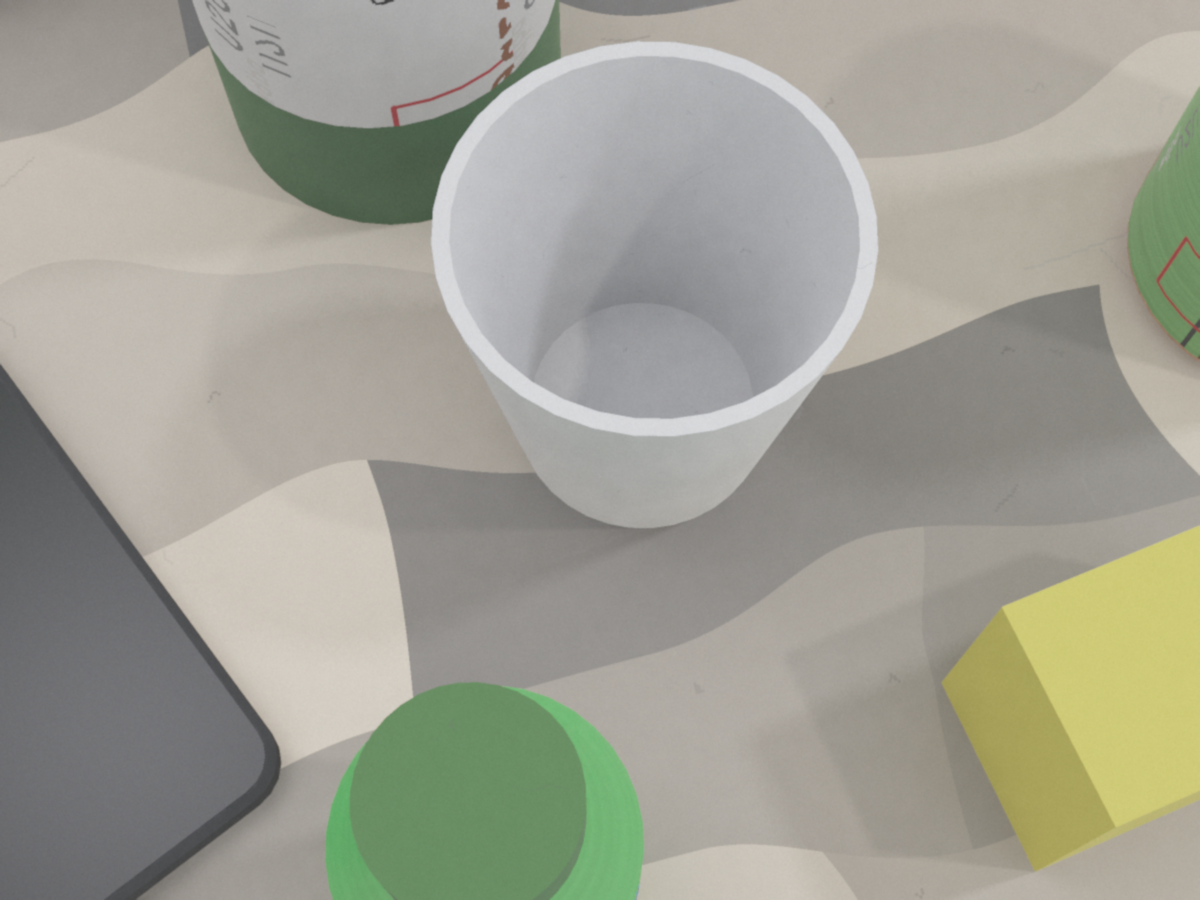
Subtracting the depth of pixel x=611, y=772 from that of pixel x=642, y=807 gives 0.086 m.
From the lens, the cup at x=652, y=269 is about 0.357 m away.
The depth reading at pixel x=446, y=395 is 0.364 m.
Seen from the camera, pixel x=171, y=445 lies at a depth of 0.360 m.
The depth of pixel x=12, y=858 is 0.320 m.
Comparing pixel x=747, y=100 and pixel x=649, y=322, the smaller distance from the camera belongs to pixel x=747, y=100.
